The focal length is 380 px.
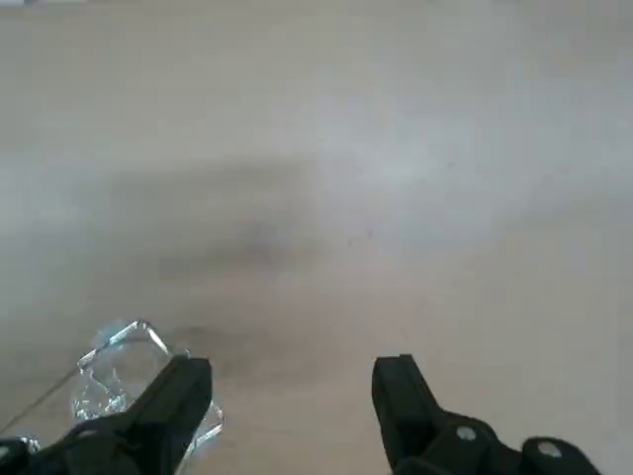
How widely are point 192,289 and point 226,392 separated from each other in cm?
16.1

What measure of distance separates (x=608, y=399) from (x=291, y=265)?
0.534 meters

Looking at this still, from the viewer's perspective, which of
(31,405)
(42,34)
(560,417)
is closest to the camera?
(42,34)

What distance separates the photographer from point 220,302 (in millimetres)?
532

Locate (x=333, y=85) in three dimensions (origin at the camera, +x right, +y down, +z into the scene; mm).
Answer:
(18, -200, 489)

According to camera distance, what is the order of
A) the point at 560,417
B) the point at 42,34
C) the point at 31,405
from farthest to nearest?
the point at 560,417 → the point at 31,405 → the point at 42,34

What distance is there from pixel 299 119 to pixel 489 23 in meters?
0.272

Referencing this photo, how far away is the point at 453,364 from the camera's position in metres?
0.565

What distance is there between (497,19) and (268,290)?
46.4cm

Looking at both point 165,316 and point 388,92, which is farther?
point 165,316

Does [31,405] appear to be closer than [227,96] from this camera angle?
No

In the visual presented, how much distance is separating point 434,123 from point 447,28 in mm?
118

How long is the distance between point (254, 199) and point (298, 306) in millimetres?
160

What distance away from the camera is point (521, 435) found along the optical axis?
593mm

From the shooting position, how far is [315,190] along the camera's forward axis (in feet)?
1.678

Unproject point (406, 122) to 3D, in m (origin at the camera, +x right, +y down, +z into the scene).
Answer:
(0.113, -0.157, 0.501)

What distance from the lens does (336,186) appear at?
512mm

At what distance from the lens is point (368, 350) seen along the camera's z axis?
0.555m

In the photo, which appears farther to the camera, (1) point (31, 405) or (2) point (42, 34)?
(1) point (31, 405)

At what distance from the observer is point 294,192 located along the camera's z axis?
1.675 ft

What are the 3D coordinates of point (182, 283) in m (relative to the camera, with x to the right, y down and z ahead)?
(-0.188, 0.058, 0.524)

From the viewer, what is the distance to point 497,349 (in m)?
0.564

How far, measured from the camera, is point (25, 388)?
54.0 cm
